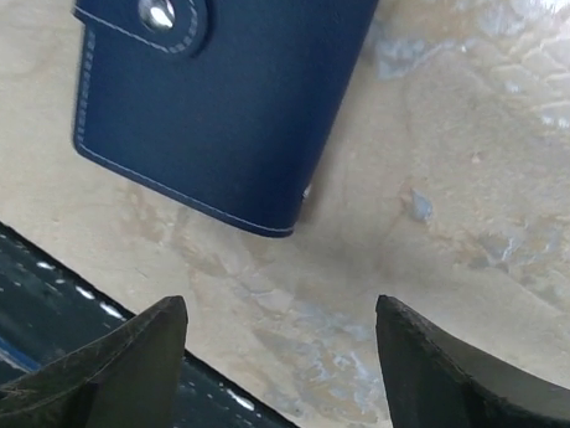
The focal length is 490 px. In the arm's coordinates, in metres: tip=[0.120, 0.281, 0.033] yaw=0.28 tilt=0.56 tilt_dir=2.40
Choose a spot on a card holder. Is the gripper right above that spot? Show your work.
Card holder: at (219, 50)
Going straight down, the gripper lands at: (302, 273)
Offset right in the image: about -0.016 m
Offset up in the image: about 0.073 m
Image right, in the arm's axes = (cos(yaw), sin(yaw)) = (cos(0.28), sin(0.28)) = (0.961, 0.276)
Image up, in the arm's axes = (-sin(yaw), cos(yaw)) = (-0.276, 0.961)
Move = offset right * image right + offset up * image up = -0.016 * (0.961, 0.276) + 0.073 * (-0.276, 0.961) = (-0.036, 0.066) m
New position = tip + move = (0.120, 0.281) + (-0.036, 0.066) = (0.084, 0.347) m
Distance to move = sqrt((-0.036)^2 + 0.066^2) = 0.075 m
Lined up (within 0.02 m)? 0.075 >= 0.02, so no
